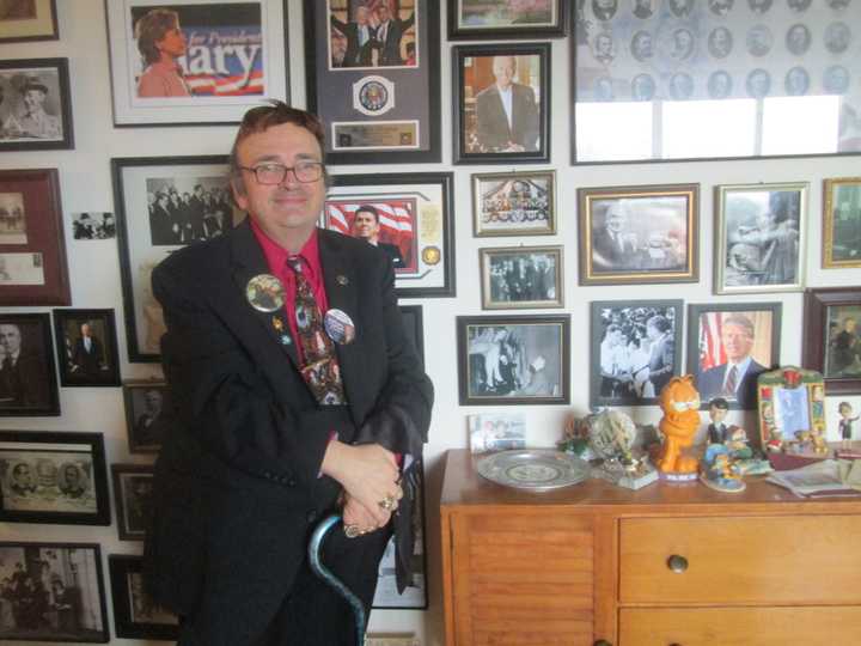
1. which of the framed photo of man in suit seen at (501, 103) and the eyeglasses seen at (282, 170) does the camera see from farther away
framed photo of man in suit
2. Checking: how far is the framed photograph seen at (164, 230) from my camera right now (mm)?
1695
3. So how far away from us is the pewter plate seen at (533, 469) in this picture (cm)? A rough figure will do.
156
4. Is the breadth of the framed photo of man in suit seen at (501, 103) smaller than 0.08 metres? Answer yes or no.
no
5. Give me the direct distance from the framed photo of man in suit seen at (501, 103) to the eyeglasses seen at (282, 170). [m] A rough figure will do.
0.53
